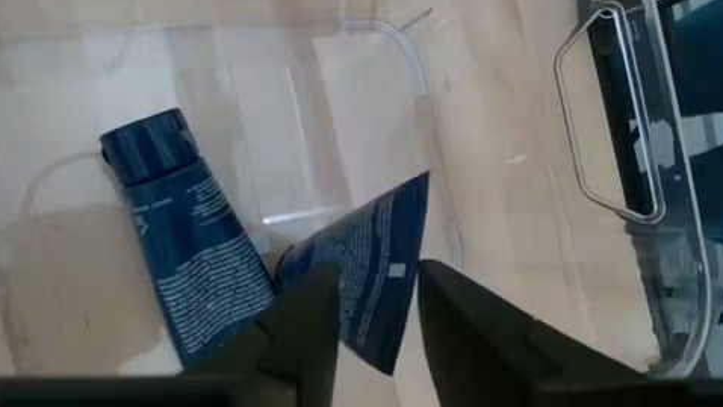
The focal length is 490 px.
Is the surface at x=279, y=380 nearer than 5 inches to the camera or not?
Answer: yes
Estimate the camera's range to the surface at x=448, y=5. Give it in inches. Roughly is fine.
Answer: Its depth is about 10 inches.
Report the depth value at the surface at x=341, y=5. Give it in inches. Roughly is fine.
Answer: 9 inches, roughly.
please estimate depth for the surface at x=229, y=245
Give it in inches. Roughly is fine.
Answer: The surface at x=229, y=245 sits about 7 inches away.
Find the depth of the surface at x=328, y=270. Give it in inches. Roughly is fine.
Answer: Approximately 4 inches.
